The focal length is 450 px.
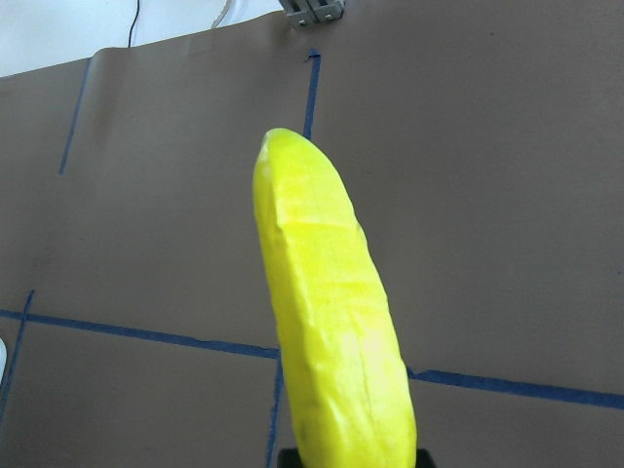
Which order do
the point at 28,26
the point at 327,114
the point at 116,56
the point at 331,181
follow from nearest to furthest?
the point at 331,181
the point at 327,114
the point at 116,56
the point at 28,26

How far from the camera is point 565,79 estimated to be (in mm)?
393

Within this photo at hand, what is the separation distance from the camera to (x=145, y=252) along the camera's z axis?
0.547 metres

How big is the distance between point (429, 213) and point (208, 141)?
287mm

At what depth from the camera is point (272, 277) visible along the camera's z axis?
0.145 meters

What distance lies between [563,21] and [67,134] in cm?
65.2

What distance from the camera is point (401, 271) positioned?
16.15 inches

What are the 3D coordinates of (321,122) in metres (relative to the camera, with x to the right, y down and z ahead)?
(0.009, -0.119, 0.488)

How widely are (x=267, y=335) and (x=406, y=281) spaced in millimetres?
148

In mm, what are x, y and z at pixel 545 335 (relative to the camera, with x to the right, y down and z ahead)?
(180, 80, 350)

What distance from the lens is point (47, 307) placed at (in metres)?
0.595

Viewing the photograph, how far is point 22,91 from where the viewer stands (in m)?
0.757

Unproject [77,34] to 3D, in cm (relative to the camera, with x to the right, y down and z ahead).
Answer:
(-47.8, -40.2, 91.2)

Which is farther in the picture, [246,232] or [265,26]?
[265,26]

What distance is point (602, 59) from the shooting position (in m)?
0.384

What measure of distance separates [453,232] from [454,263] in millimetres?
28

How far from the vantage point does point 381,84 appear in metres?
0.468

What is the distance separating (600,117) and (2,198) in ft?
2.614

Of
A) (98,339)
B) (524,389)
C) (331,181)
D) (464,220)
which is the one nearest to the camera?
(331,181)

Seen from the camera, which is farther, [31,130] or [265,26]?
[31,130]

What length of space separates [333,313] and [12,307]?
25.75 inches

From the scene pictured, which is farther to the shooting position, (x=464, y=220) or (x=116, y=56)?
(x=116, y=56)

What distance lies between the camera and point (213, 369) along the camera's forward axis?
46.6cm
